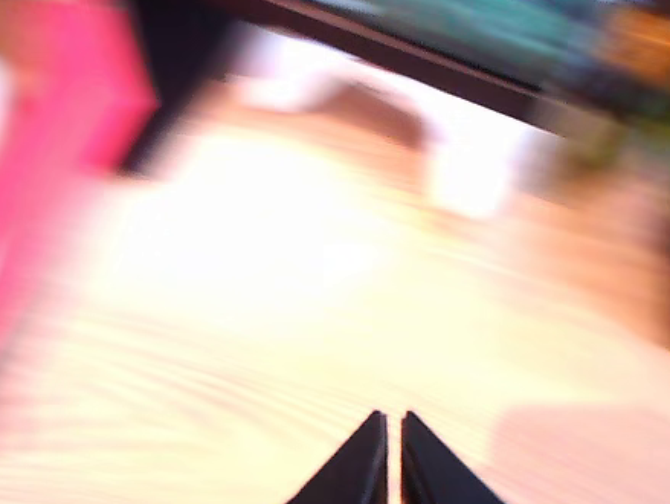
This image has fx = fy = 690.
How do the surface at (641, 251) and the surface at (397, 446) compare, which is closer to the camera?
surface at (397, 446)
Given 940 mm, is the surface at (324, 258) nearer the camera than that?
yes
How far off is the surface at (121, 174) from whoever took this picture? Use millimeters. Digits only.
396
